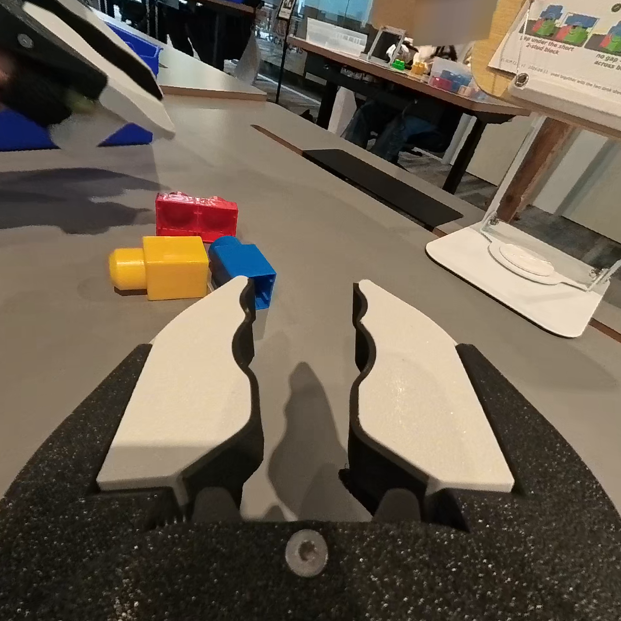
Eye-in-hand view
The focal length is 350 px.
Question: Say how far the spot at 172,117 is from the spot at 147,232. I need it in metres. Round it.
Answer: 0.35 metres.

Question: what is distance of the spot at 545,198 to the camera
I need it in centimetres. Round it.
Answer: 323 centimetres.

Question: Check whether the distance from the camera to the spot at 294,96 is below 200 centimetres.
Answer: No.

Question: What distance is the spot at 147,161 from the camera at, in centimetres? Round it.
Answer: 40 centimetres.

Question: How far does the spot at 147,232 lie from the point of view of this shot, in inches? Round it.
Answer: 12 inches.

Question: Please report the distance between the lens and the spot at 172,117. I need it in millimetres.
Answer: 541 millimetres.

